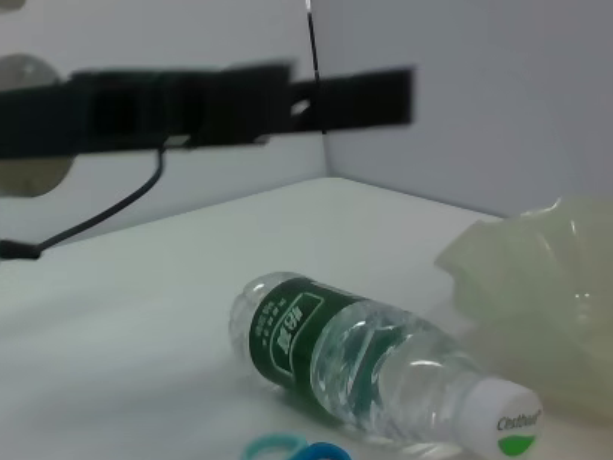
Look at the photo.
I'm about to grab the bottle located at (379, 366). How wide is it? [mm] Answer in a sentence.
Answer: The true width of the bottle located at (379, 366) is 57 millimeters.
In this picture, how far from the camera is the bottle located at (379, 366)? [mm] Answer in a sentence.
Answer: From the viewpoint of this photo, the bottle located at (379, 366) is 400 millimeters away.
